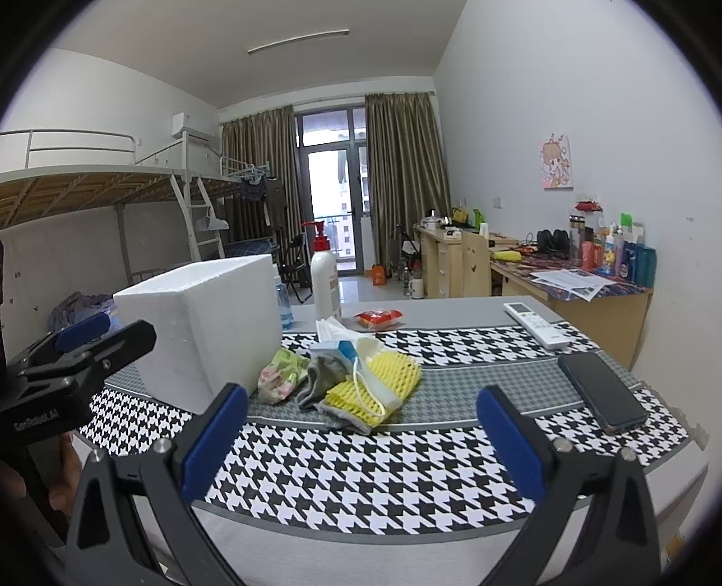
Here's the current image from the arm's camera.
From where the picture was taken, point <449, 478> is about 19cm away.
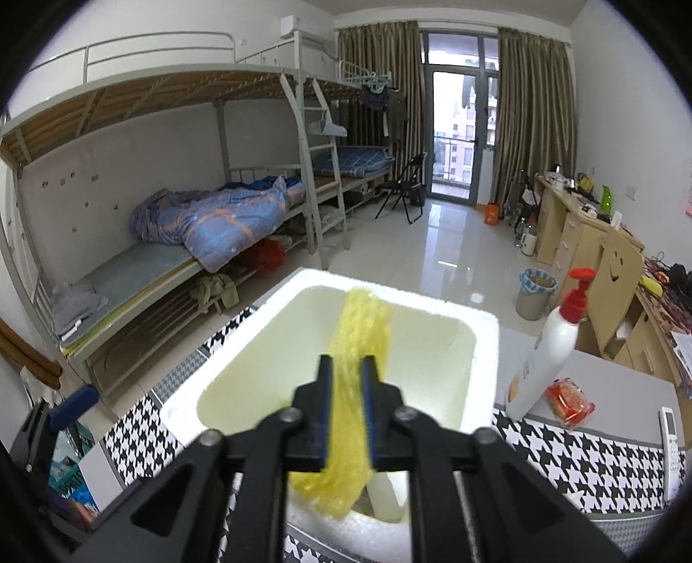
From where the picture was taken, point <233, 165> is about 222cm away.
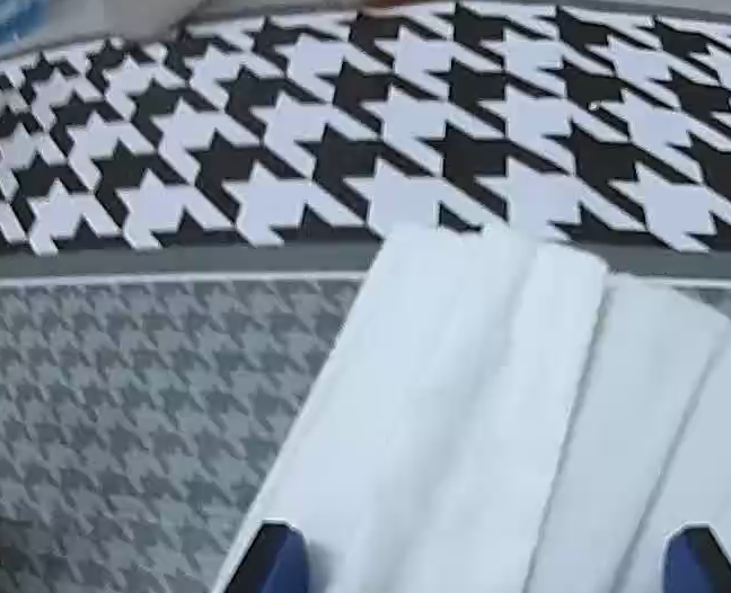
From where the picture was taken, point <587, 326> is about 14cm away.
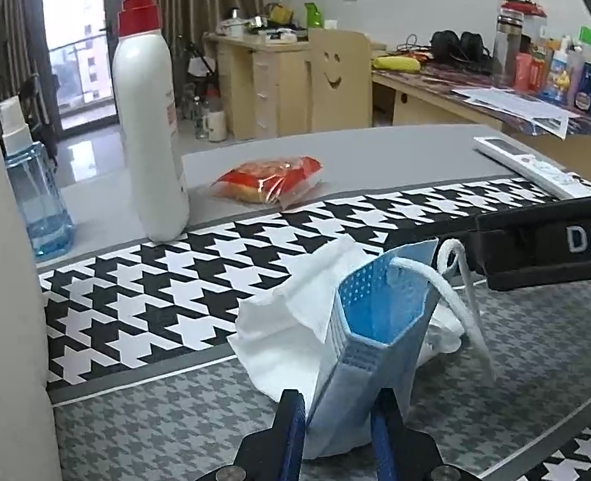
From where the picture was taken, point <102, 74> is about 318cm away.
